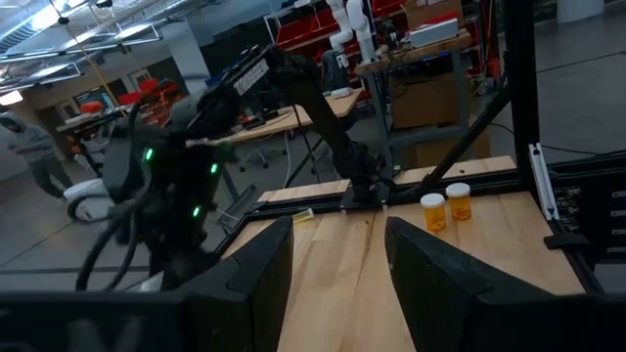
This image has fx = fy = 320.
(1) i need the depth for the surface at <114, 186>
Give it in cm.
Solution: About 33.4cm
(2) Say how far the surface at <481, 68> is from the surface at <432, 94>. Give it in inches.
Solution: About 73.7in
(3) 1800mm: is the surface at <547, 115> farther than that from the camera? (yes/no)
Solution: Yes
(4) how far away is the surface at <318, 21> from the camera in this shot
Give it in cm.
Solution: About 367.3cm
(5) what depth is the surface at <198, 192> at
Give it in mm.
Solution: About 384mm
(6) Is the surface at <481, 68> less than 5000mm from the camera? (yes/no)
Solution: Yes
